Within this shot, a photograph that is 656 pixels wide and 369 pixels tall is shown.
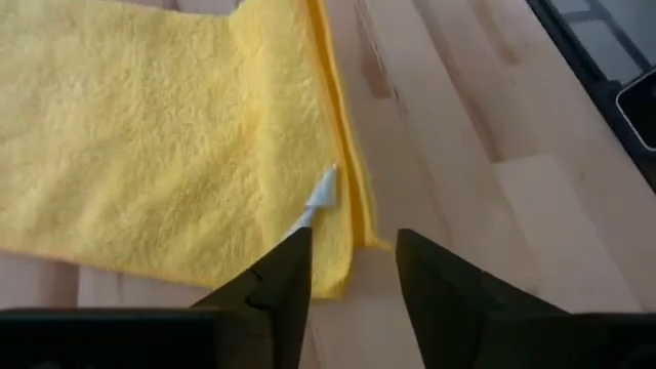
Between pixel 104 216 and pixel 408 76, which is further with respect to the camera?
pixel 408 76

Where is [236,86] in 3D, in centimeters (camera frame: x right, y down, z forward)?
(-5.8, -6.2, 20.4)

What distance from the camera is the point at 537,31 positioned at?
25.7 centimetres

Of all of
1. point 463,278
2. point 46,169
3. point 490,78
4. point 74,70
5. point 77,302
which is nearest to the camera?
point 463,278

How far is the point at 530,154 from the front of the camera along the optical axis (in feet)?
0.682

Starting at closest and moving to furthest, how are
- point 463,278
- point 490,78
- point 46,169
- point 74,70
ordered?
1. point 463,278
2. point 46,169
3. point 74,70
4. point 490,78

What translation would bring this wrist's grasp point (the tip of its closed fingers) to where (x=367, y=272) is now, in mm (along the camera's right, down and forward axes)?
(9, 24, 57)

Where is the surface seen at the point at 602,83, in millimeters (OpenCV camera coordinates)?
(193, -74, 233)

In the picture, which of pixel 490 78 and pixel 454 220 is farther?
pixel 490 78

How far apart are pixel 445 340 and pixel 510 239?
0.441ft

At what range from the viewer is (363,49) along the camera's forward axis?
0.228 meters

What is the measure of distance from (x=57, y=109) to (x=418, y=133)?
0.209m

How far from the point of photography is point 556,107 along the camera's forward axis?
227 mm

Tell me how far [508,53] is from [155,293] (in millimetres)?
275

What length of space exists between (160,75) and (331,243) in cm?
14.8

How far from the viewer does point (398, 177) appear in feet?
0.626

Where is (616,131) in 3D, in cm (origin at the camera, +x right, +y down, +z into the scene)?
(19.2, -3.7, 22.0)

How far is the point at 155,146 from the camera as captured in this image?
183 mm

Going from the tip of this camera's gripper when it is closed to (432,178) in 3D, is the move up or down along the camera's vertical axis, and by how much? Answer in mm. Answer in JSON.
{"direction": "up", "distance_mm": 24}

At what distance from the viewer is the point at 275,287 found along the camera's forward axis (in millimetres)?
65

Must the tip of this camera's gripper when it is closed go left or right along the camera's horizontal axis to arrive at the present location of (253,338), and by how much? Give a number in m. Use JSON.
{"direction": "left", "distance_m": 0.021}

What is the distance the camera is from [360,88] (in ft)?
0.702

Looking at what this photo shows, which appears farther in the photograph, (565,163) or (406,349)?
(565,163)

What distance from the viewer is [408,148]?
0.200 metres

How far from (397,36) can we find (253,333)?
0.238 m

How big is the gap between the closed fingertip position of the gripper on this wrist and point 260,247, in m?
0.072
